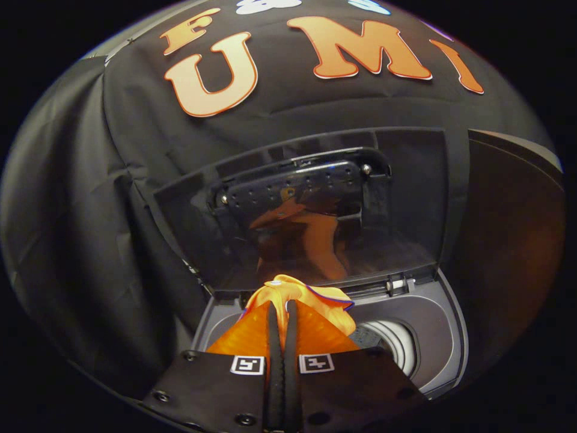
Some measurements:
Question: What depth does the camera see point 137,275 at in mm? Roughly is fine. Write numbers in words.
Answer: Five hundred five millimetres

Question: Depth of point 186,101 from the viewer in mm? Roughly is fine. Write numbers in words.
Answer: Four hundred seventy millimetres

Question: Which is further into the scene, point 303,260 or point 216,131?
Answer: Point 216,131

Question: What distance separates point 249,291 from the camera in mm? Roughly is fine. Write numbers in words.
Answer: Two hundred seventy-nine millimetres

Question: i need the depth for point 210,311
I need it in mm. Roughly is fine. Write numbers in words.
Answer: Two hundred eighty-seven millimetres

Question: What is the direct line distance between point 303,260 and point 249,291 in mm? Roughly is fine. Write numbers in words.
Answer: One hundred ten millimetres

Question: Give the depth of point 427,320 relative to the camera. I need it in mm. Roughly is fine. Write numbers in words.
Answer: One hundred eighty millimetres

